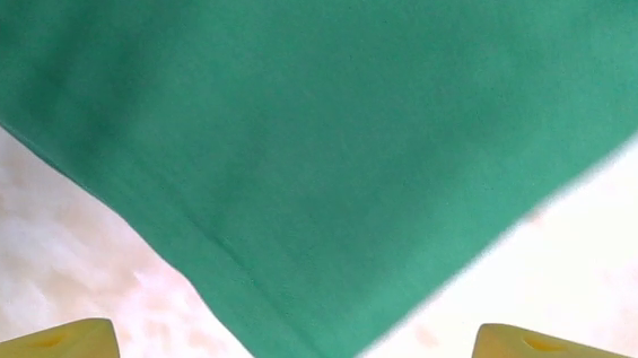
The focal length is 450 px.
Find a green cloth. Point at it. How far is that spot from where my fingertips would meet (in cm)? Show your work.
Where the fingertips would meet: pixel (295, 343), depth ≈ 9.4 cm
Green cloth: pixel (320, 98), depth ≈ 16.1 cm
Ahead = object depth − fingertip depth = 16.1 − 9.4 = 6.7 cm
Right of the fingertips ≈ 0.9 cm
Down from the fingertips ≈ -6.4 cm
Total distance = √(ahead² + right² + down²) = √(6.7² + 0.9² + (-6.4)²) = 9.3 cm
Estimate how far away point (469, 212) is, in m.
0.165
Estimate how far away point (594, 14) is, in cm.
13.4
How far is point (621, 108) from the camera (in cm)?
14.2
